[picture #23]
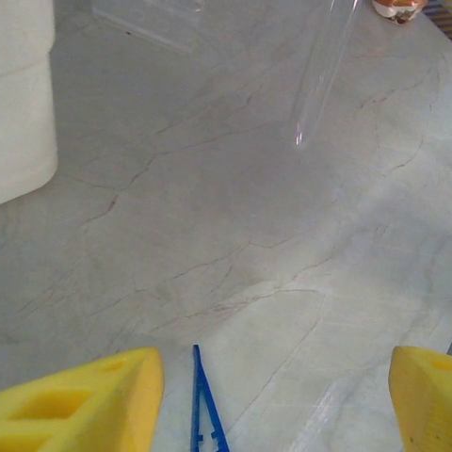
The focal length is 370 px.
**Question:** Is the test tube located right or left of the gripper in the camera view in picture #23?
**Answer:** right

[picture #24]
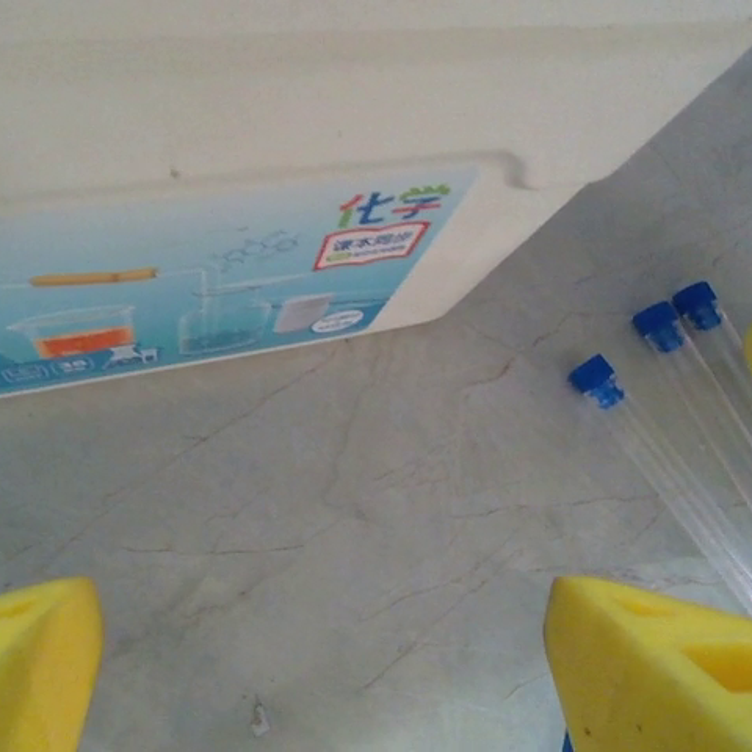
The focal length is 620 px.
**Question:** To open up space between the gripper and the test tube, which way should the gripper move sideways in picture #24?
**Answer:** left

